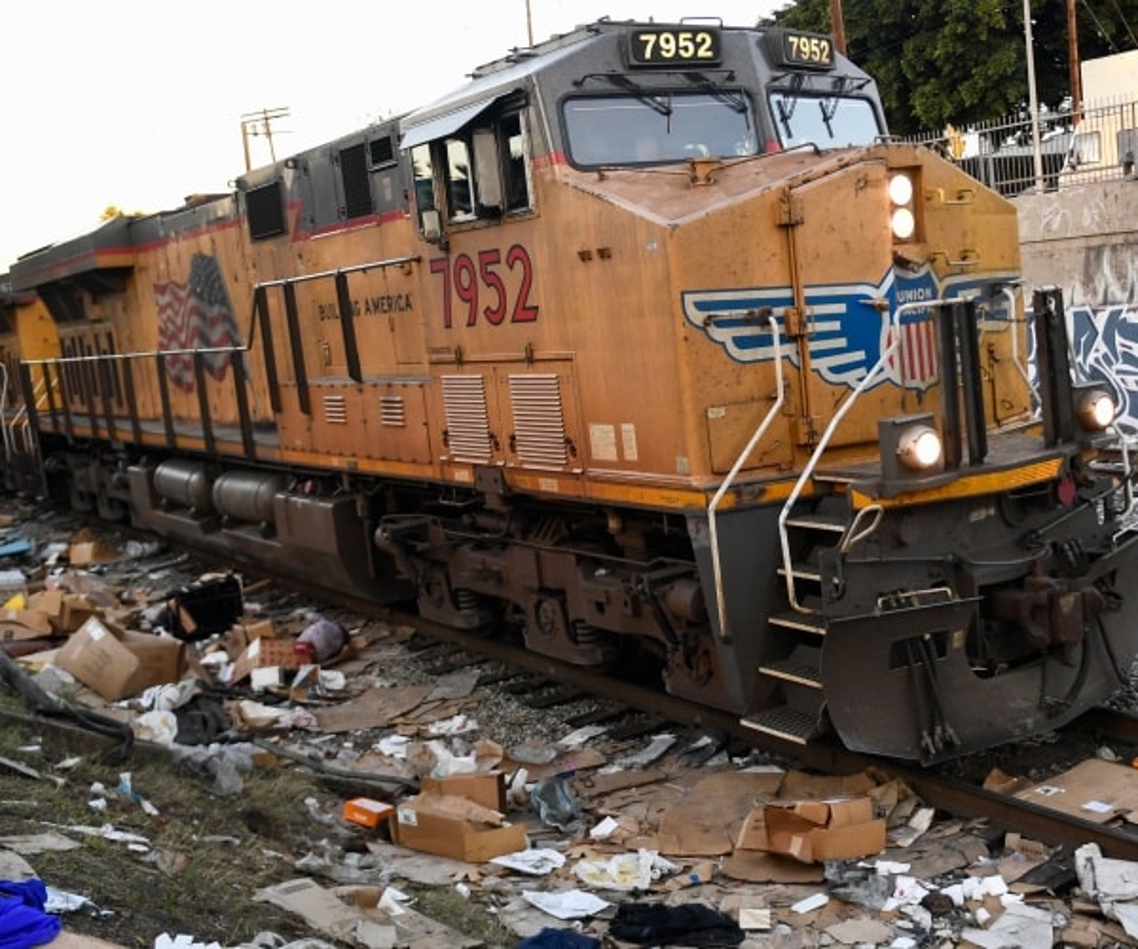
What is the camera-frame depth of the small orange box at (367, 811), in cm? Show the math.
Edge pixels: (343, 804), (389, 817)
Real span across the view ≈ 24.6 cm
Apparent span = √((389 - 343)² + (817 - 804)²) = 48 px
Focal length ≈ 1320 px
Depth = focal length × real span / apparent span = 1320 × 24.6 / 48 = 676.5 cm
